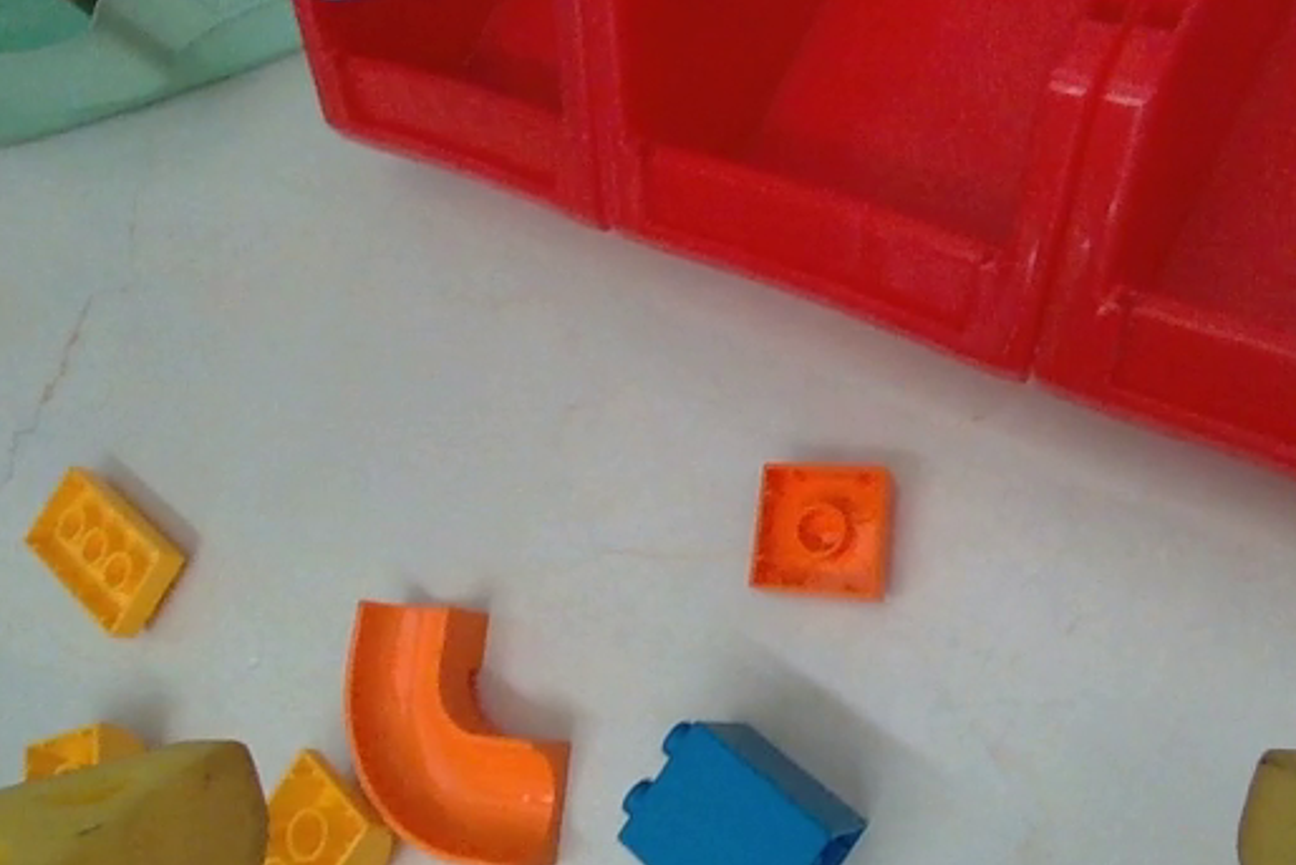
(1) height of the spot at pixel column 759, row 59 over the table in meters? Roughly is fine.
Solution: 0.02 m
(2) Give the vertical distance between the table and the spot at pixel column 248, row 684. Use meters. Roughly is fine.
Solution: 0.00 m
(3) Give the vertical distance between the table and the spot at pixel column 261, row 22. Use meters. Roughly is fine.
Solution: 0.02 m
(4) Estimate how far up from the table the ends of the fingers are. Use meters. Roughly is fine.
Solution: 0.15 m
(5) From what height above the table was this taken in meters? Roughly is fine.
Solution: 0.24 m
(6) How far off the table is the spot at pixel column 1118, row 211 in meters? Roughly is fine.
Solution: 0.06 m
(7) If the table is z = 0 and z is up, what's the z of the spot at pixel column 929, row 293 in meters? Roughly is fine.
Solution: 0.04 m
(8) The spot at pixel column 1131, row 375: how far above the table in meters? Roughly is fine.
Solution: 0.04 m
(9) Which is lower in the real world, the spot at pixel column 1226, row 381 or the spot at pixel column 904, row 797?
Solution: the spot at pixel column 904, row 797
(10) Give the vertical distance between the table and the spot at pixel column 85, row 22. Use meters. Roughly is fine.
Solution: 0.05 m
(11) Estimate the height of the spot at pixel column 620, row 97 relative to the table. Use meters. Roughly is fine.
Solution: 0.06 m
